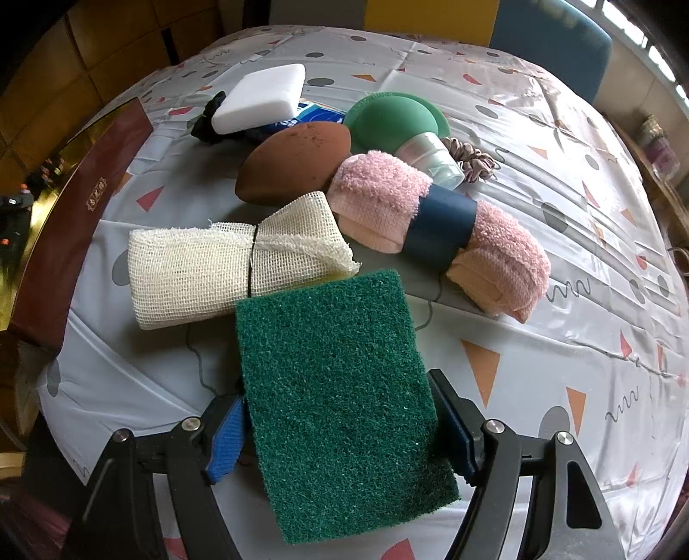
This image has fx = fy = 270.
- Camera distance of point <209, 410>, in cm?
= 7.9
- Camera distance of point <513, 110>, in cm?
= 23.2
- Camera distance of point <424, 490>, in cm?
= 7.1
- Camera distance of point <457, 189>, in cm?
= 16.8
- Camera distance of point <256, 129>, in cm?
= 15.9
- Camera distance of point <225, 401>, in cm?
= 8.4
